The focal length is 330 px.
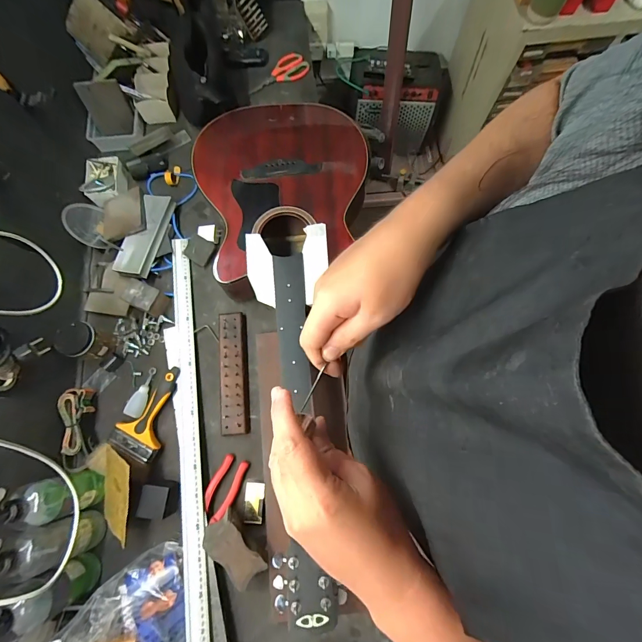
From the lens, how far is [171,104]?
33.86 inches

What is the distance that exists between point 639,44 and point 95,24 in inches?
46.93

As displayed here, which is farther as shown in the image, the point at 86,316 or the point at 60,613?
the point at 86,316

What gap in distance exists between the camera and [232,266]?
64.0 centimetres

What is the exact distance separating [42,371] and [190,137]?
0.655 m

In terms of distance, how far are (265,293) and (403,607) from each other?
0.495m

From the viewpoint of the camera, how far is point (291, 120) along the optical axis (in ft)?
2.452

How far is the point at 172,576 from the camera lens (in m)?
0.579

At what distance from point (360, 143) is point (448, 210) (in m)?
0.511

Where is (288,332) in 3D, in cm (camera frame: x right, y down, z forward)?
(-5.9, 2.1, 59.8)

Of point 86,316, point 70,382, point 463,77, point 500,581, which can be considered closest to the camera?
point 500,581

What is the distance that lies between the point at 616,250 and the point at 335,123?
0.723m

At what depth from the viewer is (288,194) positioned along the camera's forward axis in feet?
2.223

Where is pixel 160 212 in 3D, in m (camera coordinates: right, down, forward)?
(-0.362, -0.244, 0.751)

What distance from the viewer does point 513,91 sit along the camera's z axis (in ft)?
3.066

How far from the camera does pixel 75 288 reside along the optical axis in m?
0.744

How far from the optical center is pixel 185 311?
728 mm

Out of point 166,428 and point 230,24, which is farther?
point 230,24

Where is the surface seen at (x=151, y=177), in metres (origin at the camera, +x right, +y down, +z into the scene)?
(-0.428, -0.362, 0.841)

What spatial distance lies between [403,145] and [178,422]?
1.210m

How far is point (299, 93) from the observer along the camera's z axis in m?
0.950

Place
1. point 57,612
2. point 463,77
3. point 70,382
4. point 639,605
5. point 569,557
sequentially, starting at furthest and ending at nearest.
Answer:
point 463,77, point 70,382, point 57,612, point 569,557, point 639,605

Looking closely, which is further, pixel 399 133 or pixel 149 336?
pixel 399 133
